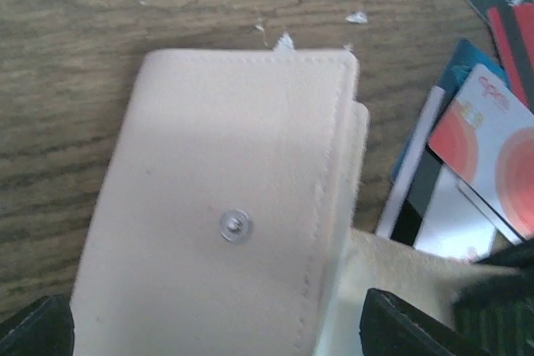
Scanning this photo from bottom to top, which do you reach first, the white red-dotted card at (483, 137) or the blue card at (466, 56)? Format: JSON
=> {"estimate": "the white red-dotted card"}
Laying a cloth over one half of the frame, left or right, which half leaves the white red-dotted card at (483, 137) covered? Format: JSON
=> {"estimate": "right"}
